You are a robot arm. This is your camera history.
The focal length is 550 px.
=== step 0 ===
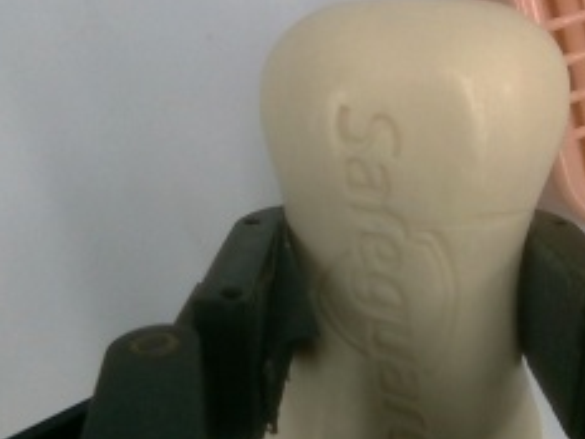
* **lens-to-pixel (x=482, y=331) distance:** 84 mm
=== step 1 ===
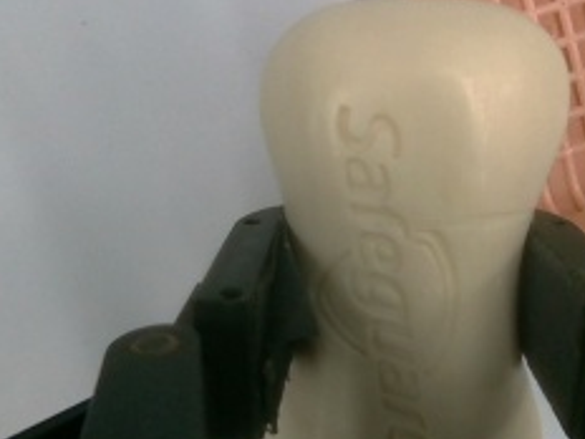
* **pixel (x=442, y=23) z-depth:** 77 mm
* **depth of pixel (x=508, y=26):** 78 mm
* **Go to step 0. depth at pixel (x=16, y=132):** 173 mm
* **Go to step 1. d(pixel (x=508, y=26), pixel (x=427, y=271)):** 38 mm
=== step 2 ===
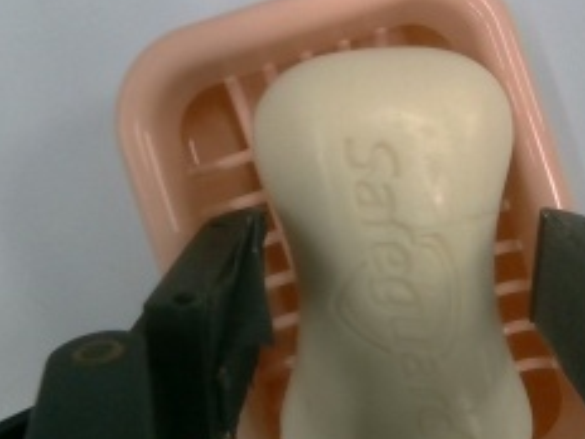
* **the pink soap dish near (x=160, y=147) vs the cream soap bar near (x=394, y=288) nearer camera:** the cream soap bar
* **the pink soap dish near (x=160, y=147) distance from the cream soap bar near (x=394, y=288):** 62 mm
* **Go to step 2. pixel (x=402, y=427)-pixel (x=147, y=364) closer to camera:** pixel (x=147, y=364)
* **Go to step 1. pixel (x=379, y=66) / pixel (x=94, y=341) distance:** 148 mm
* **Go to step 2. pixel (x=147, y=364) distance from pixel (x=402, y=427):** 44 mm
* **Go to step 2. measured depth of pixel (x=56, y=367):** 66 mm
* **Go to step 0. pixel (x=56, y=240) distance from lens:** 180 mm
